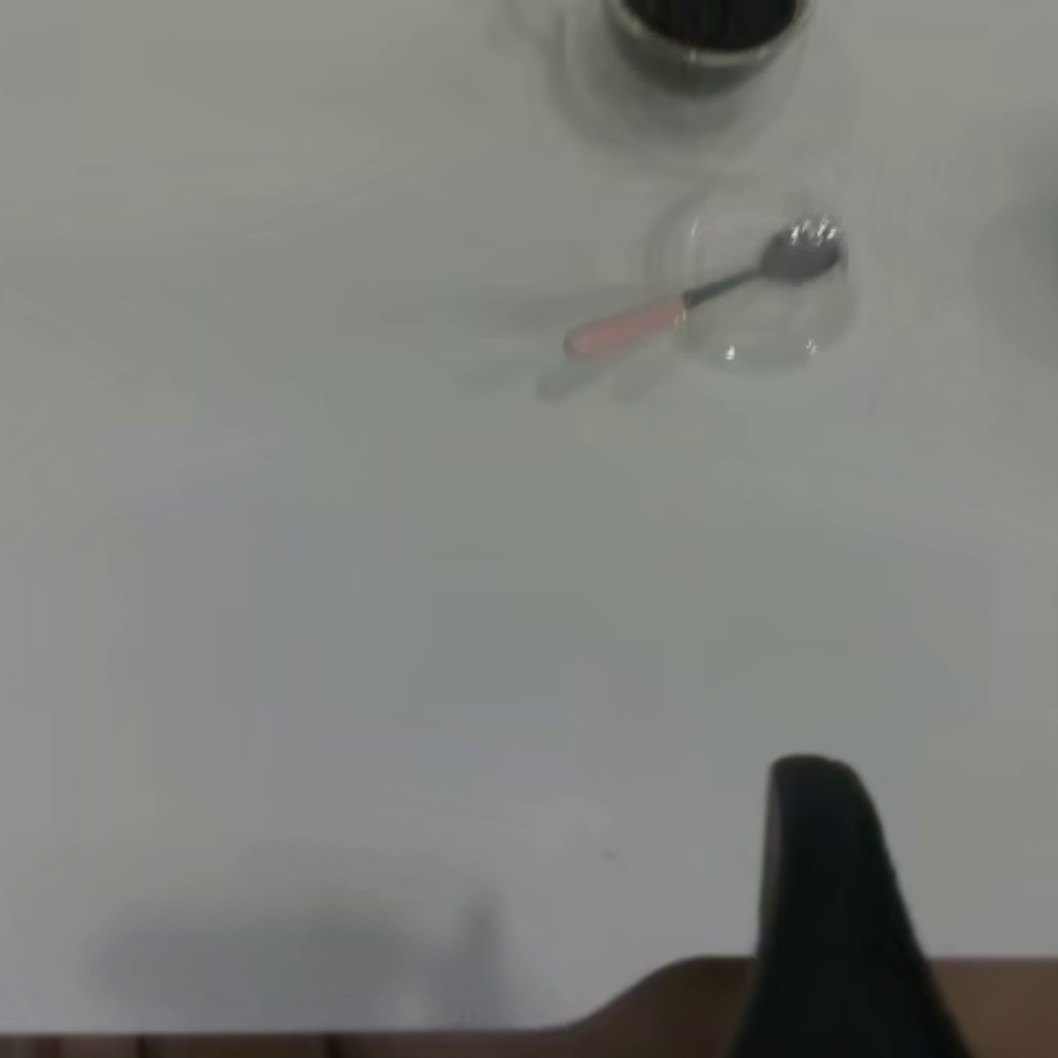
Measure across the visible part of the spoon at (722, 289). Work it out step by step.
Real size ~ 12.7 cm
Opposite edges: (584, 358), (841, 231)
Size in pixels = sqrt((841 - 584)**2 + (358 - 231)**2) = 287 px
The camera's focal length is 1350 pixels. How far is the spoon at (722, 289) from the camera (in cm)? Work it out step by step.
Distance = focal length * real size / size in pixels = 1350 * 12.7 / 287 = 59.7 cm
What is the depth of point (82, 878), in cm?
47.9
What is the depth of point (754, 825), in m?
0.516
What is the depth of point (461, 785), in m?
0.504
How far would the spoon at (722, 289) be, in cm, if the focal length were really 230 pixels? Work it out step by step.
Distance = focal length * real size / size in pixels = 230 * 12.7 / 287 = 10.2 cm
